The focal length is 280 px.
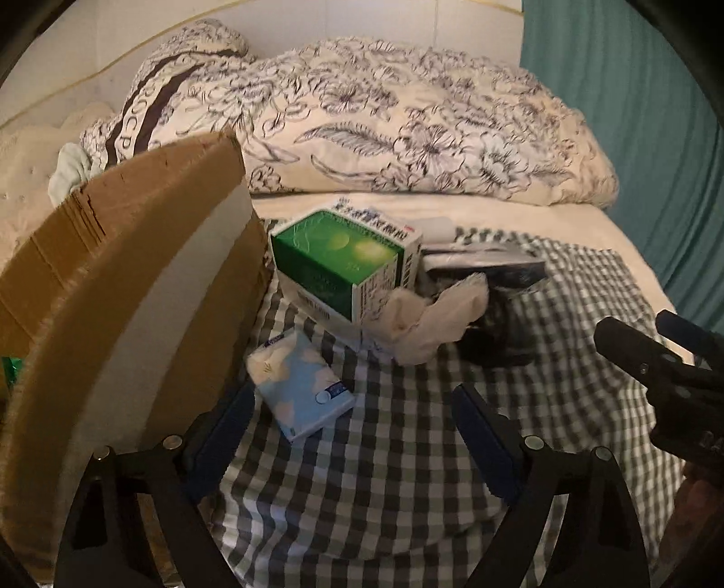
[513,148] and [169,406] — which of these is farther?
[513,148]

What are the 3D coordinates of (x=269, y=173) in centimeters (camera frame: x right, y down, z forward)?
(-11.6, -19.3, 35.0)

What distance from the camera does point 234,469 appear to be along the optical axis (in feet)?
0.495

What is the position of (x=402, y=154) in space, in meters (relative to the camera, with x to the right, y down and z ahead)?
(0.071, -0.213, 0.334)

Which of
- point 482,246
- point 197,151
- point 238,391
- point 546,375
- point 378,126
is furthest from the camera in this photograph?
point 378,126

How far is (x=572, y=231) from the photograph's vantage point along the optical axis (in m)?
0.335

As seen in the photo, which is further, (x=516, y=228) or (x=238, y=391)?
(x=516, y=228)

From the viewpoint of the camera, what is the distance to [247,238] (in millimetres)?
192

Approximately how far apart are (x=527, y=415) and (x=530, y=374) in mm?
39

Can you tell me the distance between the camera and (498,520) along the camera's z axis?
0.402 feet

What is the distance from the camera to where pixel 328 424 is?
0.179m

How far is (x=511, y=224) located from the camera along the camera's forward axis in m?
0.340

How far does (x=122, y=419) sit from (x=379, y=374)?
17.0 cm

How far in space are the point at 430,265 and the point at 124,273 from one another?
0.649ft

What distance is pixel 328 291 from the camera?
0.185 m

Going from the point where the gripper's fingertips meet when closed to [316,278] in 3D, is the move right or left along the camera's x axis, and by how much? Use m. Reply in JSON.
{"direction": "left", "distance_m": 0.023}

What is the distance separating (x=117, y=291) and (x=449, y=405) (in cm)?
20.7

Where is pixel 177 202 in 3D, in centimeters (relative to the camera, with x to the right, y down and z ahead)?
(-8.2, -5.1, 10.6)

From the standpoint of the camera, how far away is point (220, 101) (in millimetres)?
298

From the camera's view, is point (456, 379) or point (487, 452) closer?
point (487, 452)

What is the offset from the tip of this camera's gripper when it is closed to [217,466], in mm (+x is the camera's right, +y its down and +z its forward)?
(-42, 14, -60)

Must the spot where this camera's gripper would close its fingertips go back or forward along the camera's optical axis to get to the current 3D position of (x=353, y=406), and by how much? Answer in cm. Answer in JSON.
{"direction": "forward", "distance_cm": 5.8}

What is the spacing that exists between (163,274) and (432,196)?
1.265ft

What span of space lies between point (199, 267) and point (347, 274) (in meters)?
0.085

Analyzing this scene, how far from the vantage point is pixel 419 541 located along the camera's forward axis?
0.118 metres

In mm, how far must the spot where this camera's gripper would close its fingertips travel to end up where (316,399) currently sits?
53

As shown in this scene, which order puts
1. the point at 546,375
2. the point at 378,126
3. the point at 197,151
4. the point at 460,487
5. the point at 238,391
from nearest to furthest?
the point at 238,391 → the point at 460,487 → the point at 197,151 → the point at 546,375 → the point at 378,126
